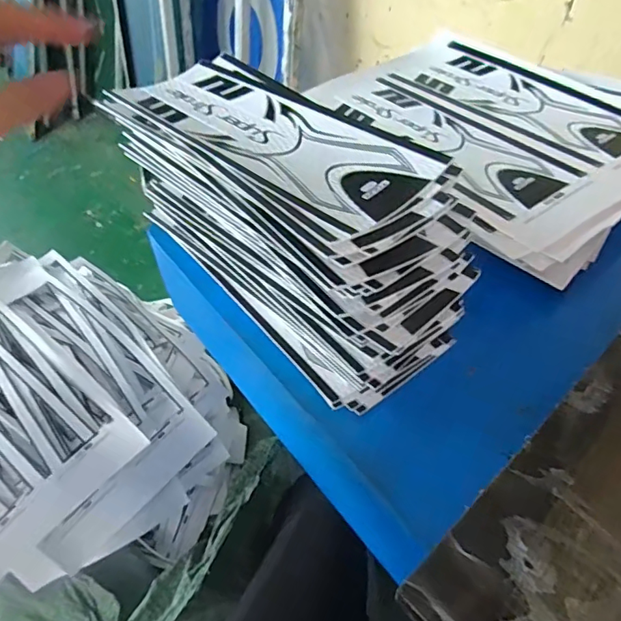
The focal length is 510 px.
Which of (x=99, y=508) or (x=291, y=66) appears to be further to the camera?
(x=291, y=66)

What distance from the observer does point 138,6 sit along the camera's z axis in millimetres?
2058

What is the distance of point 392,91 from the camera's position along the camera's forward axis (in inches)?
22.47

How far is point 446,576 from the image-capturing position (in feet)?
0.794

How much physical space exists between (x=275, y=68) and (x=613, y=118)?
4.345ft

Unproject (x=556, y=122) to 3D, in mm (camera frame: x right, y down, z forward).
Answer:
(240, -183, 501)

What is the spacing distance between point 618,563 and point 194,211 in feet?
1.183

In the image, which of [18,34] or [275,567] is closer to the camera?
[18,34]

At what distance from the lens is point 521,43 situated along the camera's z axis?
1.110 m

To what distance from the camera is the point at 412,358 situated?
1.136 feet

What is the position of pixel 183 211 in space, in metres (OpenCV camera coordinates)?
(-0.107, -0.083, 0.432)

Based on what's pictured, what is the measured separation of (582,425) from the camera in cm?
29.1

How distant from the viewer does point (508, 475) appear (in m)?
0.275

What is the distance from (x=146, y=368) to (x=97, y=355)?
6.6 cm

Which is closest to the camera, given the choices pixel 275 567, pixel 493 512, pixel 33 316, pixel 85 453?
pixel 493 512

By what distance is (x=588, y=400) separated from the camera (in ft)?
0.993

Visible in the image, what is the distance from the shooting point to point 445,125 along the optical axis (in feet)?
1.675

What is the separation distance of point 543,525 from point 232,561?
58.9cm

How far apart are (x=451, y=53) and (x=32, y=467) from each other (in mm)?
699

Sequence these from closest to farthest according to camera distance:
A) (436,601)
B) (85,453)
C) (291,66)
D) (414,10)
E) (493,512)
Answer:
(436,601)
(493,512)
(85,453)
(414,10)
(291,66)

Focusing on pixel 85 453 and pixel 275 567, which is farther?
pixel 85 453

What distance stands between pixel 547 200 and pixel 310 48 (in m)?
1.409

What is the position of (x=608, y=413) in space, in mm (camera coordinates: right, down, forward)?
(171, 59, 295)
